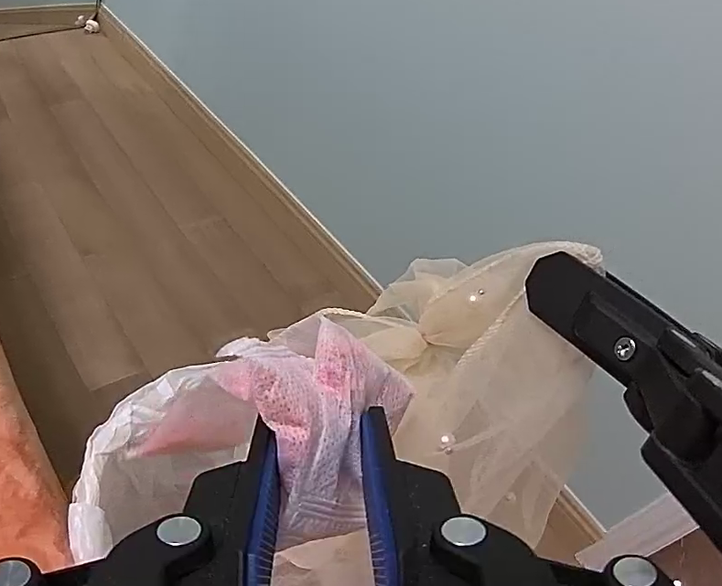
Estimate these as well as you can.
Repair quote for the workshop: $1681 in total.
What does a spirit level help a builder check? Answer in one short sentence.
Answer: It helps check whether a surface is perfectly horizontal or vertical.
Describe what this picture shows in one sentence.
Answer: Two black grippers work with thin, soft materials, including a pink and white sheet and a sheer cream fabric, beside a blue-gray wall and a wood-look floor.
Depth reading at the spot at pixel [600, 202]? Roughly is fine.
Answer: approx. 818mm
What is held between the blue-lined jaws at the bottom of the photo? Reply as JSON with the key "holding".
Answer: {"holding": "a crumpled pink and white textured sheet"}
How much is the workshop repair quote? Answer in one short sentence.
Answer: The repair quote is $1681.
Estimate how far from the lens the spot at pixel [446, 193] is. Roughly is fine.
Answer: approx. 1016mm
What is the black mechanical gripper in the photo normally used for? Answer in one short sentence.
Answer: It is used for grasping and moving objects.
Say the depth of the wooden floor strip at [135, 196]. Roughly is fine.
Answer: approx. 1239mm
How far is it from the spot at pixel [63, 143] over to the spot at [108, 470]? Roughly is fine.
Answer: approx. 1233mm
